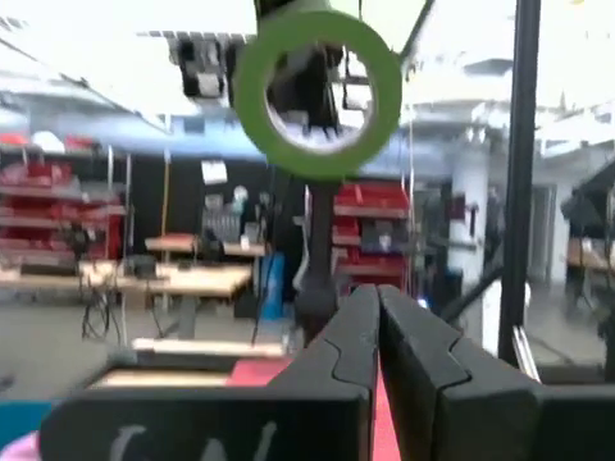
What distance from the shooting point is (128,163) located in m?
4.514

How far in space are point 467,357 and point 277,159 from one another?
0.267 meters

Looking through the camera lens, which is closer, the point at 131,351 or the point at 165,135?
the point at 131,351

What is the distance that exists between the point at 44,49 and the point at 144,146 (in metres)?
1.253

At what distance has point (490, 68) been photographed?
14.169 ft

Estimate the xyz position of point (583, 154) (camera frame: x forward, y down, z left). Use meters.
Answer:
(4.413, -0.863, -3.116)

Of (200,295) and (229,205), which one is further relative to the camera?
(229,205)

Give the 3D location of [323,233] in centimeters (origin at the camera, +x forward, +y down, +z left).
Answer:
(74.0, 0.6, -3.0)

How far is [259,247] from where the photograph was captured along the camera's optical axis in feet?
13.691

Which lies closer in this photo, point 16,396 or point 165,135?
point 16,396

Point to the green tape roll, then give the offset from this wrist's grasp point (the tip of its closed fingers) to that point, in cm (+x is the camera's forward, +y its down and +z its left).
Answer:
[317, 88], offset (25.4, -14.3, 1.0)

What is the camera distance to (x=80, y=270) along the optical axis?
7.224 feet

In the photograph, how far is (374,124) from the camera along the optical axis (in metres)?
0.298

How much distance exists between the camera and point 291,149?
31.3 cm

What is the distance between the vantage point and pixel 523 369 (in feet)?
2.311

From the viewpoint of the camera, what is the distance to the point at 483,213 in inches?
152.32

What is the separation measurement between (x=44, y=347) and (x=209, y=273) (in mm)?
1828

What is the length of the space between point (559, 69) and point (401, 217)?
209.5 cm
